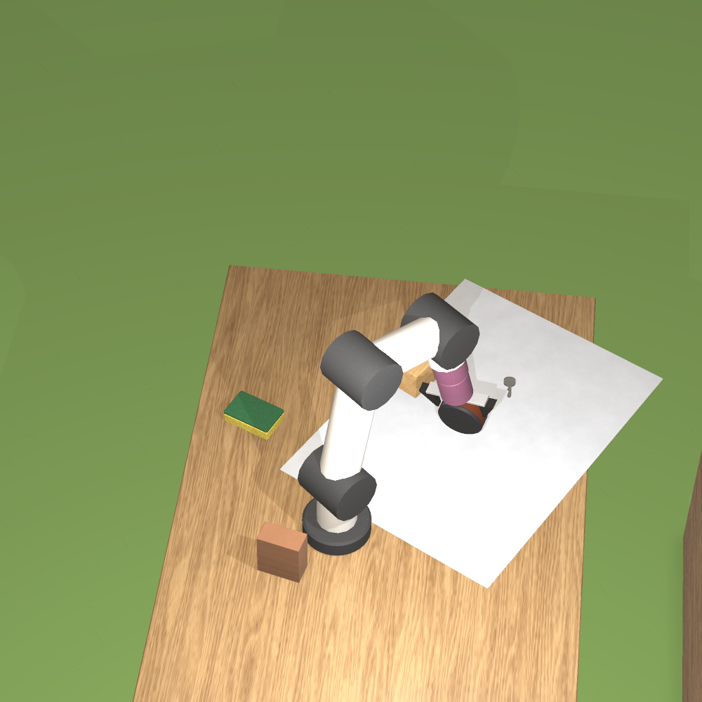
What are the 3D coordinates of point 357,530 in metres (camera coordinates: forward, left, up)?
(3.516, -0.012, -0.310)

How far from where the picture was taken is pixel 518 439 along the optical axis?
12.158 feet

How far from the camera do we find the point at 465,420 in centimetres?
361.6

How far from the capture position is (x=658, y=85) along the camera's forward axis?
5535 mm

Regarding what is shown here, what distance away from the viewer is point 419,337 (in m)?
3.367

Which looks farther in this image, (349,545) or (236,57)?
(236,57)

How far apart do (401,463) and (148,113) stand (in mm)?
2058

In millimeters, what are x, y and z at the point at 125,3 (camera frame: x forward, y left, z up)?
(5758, 639, 984)

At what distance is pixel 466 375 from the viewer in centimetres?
352.5

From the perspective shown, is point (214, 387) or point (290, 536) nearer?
point (290, 536)

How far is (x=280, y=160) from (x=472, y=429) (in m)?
1.843

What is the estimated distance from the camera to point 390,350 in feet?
10.881

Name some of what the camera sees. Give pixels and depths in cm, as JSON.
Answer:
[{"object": "key", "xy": [510, 384], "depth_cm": 379.4}, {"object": "box", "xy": [282, 552], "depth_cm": 343.4}]

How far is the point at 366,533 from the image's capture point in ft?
11.538

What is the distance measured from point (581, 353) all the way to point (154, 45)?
86.57 inches

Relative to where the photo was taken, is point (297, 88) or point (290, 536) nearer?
point (290, 536)

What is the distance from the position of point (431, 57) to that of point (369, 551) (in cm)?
238.7

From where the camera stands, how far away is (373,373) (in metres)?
3.248
